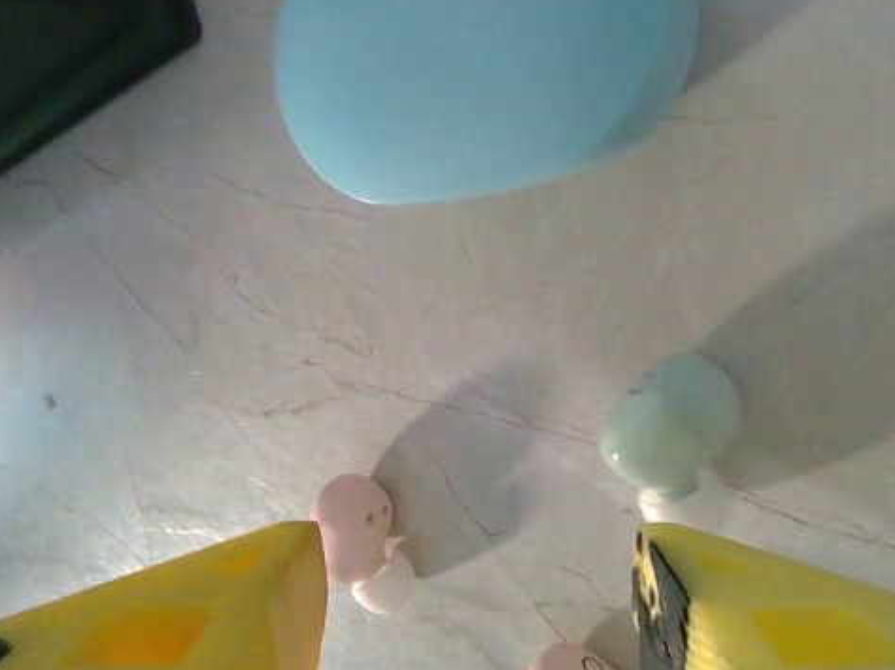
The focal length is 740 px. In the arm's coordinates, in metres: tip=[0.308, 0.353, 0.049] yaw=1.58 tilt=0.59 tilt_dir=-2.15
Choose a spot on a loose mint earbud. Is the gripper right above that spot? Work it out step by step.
Loose mint earbud: at (669, 419)
Spot straight below the gripper: (581, 464)
Gap right in the picture ≈ 0.014 m
Gap up in the picture ≈ 0.010 m
Picture right, in the arm's axes = (cos(yaw), sin(yaw)) = (cos(1.58), sin(1.58)) = (-0.009, 1.000)
Picture up, in the arm's axes = (-sin(yaw), cos(yaw)) = (-1.000, -0.009)
Move = gap right * picture right + gap up * picture up = 0.014 * (-0.009, 1.000) + 0.010 * (-1.000, -0.009) = (-0.010, 0.014) m
Target = tip + move = (0.308, 0.353) + (-0.010, 0.014) = (0.298, 0.367) m
Length of the move = sqrt((-0.010)^2 + 0.014^2) = 0.017 m
Lined up (within 0.02 m)? 0.017 < 0.02, so yes
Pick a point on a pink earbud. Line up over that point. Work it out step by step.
Pink earbud: at (359, 535)
Spot straight below the gripper: (581, 464)
Gap right in the picture ≈ -0.040 m
Gap up in the picture ≈ -0.019 m
Picture right, in the arm's axes = (cos(yaw), sin(yaw)) = (cos(1.58), sin(1.58)) = (-0.009, 1.000)
Picture up, in the arm's axes = (-sin(yaw), cos(yaw)) = (-1.000, -0.009)
Move = gap right * picture right + gap up * picture up = -0.040 * (-0.009, 1.000) + (-0.019) * (-1.000, -0.009) = (0.019, -0.040) m
Target = tip + move = (0.308, 0.353) + (0.019, -0.040) = (0.327, 0.313) m
Length of the move = sqrt(0.019^2 + (-0.040)^2) = 0.044 m
Lined up before moving (within 0.02 m)? 0.044 >= 0.02, so no
